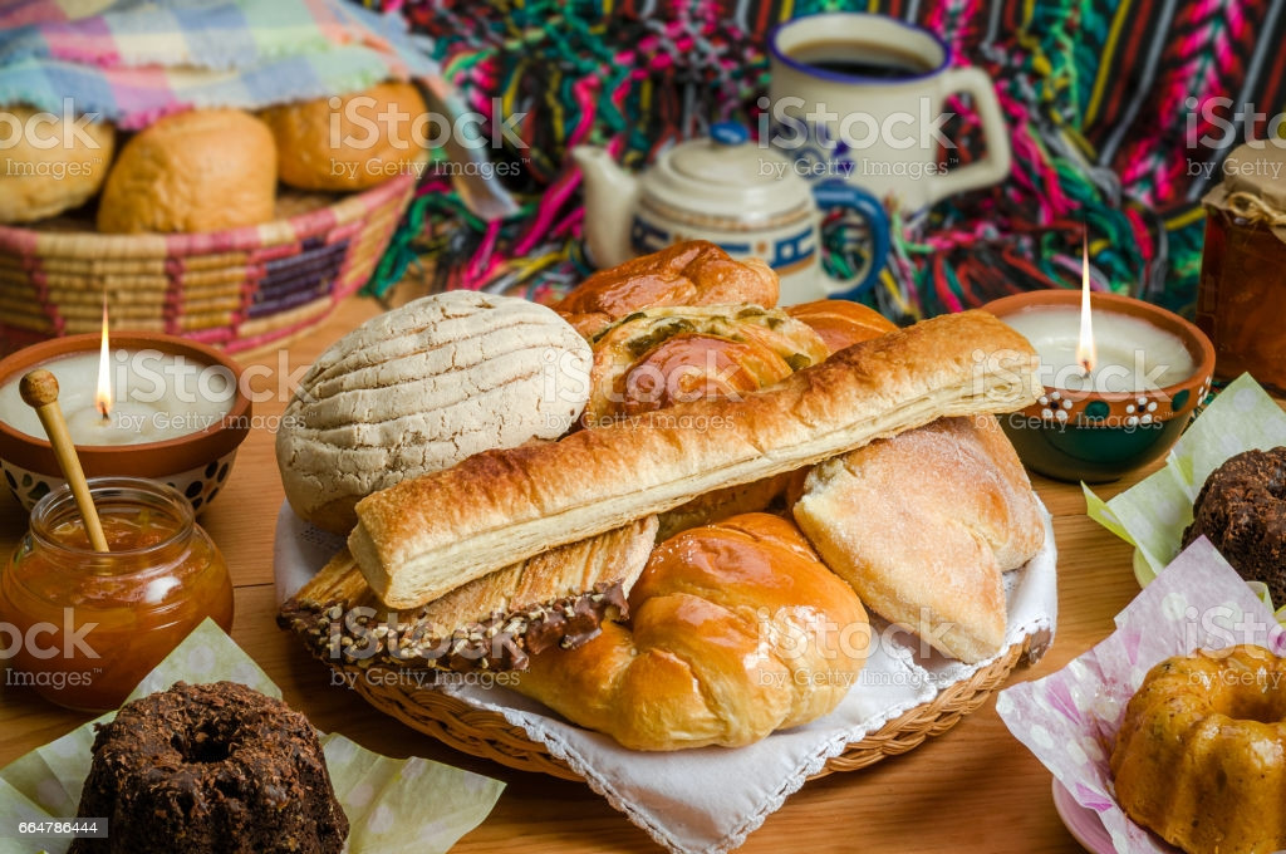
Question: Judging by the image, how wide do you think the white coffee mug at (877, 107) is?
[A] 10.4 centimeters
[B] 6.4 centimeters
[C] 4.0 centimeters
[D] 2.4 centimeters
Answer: A

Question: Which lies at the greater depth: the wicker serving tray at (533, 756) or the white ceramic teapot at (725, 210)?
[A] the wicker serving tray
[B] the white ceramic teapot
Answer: B

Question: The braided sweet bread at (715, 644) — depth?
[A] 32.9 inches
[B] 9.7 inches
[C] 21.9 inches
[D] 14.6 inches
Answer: A

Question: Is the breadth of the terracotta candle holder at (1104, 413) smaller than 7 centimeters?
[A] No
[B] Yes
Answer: A

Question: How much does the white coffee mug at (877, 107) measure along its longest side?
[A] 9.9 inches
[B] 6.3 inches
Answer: B

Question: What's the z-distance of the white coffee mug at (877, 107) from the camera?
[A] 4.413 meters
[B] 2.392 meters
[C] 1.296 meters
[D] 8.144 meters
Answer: C

